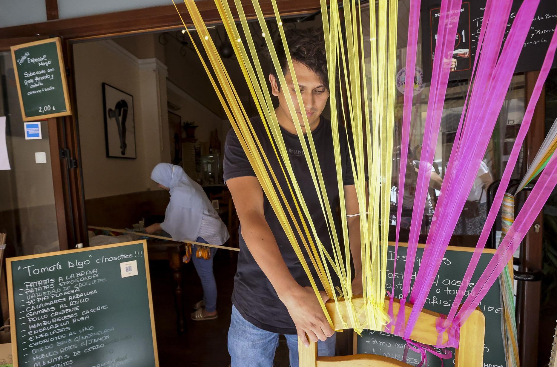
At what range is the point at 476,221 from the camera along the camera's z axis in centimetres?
153

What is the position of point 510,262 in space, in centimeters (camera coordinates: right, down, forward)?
(91, 31, 117)

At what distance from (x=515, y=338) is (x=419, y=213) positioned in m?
1.03

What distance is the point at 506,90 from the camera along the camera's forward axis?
0.31 m

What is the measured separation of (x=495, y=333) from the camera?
1.25 metres

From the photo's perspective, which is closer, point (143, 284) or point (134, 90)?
point (143, 284)

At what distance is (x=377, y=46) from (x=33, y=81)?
2.03 m

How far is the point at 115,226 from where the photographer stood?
3346 mm

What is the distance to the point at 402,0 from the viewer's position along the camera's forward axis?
138 cm

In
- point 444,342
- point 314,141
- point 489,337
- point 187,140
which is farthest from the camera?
point 187,140

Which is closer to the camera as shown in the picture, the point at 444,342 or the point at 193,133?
the point at 444,342

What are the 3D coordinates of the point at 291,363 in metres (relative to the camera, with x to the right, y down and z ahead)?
(0.05, 0.72, 1.17)

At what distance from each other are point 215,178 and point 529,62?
6.27m

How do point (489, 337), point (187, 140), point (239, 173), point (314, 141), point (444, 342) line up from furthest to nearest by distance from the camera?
point (187, 140) > point (489, 337) > point (314, 141) > point (239, 173) > point (444, 342)

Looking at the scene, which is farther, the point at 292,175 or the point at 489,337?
the point at 489,337

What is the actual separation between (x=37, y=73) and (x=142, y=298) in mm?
1415

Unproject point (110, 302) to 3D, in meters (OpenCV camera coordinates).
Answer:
(-0.92, 0.66, 1.60)

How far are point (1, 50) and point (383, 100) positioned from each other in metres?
2.26

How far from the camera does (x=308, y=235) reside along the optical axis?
1.47 ft

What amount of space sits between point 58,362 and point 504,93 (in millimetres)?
2049

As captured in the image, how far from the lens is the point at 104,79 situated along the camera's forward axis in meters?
3.42

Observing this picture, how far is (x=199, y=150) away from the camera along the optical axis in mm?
6455

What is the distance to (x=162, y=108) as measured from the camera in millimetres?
4508
